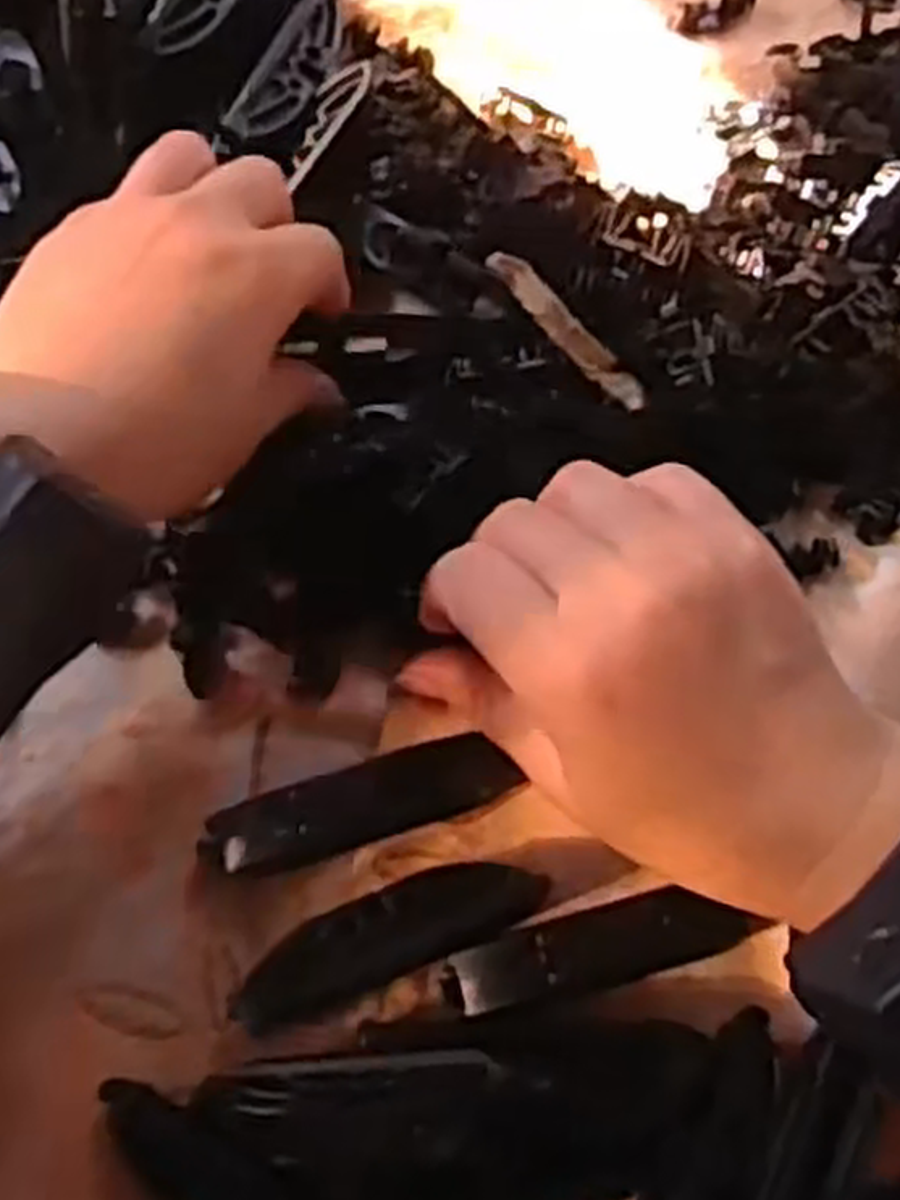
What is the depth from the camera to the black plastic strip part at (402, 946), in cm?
30.8
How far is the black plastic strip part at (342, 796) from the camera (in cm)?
32.4
